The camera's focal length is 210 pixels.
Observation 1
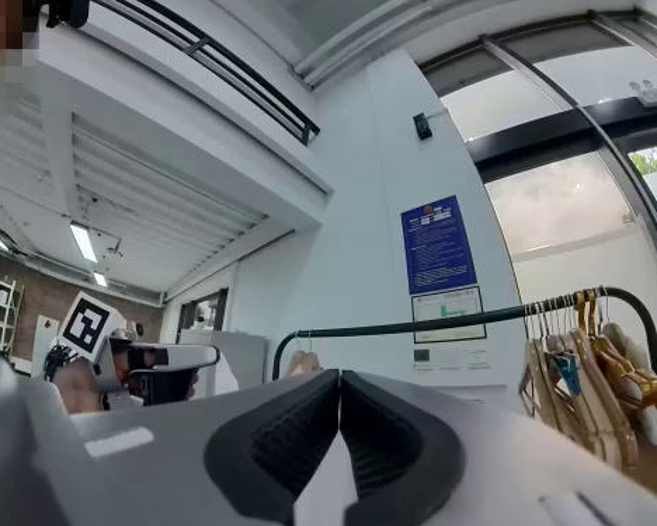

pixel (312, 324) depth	1.3 metres
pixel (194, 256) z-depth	2.8 metres
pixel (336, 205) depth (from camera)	1.5 metres
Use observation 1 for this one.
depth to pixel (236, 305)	2.1 metres
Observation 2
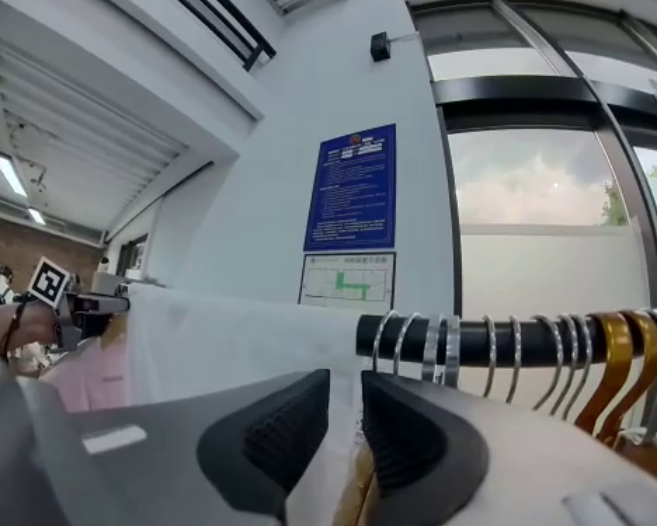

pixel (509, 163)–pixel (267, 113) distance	1.3 metres
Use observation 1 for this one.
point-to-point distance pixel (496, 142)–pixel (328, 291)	1.5 metres
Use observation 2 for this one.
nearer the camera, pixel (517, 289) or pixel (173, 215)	pixel (517, 289)
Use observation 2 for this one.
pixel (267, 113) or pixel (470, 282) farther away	pixel (267, 113)
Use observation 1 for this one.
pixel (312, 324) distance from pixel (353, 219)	0.7 metres
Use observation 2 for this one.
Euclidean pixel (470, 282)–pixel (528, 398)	0.5 metres
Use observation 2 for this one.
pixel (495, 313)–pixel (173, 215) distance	2.1 metres
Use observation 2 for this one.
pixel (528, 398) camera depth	0.5 metres
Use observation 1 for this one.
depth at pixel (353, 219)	1.3 metres
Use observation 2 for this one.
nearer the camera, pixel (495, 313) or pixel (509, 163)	pixel (495, 313)
